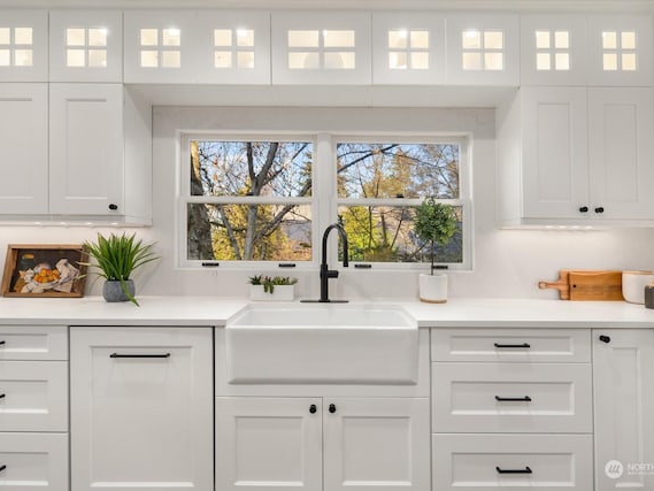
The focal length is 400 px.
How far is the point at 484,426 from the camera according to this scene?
1652 millimetres

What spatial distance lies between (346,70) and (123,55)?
1.12 m

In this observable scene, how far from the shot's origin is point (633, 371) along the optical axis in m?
1.64

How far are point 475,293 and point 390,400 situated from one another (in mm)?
998

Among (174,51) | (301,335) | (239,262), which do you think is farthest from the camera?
(239,262)

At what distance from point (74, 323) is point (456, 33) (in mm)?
2215

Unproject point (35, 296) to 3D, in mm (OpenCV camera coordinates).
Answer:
(-1659, 287, 2254)

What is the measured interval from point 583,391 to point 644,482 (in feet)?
1.50

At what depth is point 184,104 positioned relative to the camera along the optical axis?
2.30 m

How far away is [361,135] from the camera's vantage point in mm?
2382

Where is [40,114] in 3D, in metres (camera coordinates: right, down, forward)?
(-1.44, -0.66, 1.99)

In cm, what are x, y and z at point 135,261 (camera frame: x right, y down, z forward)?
(-106, 9, 220)

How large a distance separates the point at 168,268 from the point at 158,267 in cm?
6

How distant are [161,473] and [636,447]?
77.9 inches

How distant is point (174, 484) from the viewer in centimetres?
165

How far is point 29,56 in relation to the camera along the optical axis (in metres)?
1.99

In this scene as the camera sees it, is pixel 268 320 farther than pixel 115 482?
Yes

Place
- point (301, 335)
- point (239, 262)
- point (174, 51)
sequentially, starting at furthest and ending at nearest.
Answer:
point (239, 262)
point (174, 51)
point (301, 335)

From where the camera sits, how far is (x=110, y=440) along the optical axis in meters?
1.64

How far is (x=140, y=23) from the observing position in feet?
6.49

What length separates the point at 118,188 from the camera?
6.56 ft

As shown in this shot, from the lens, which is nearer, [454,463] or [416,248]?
[454,463]
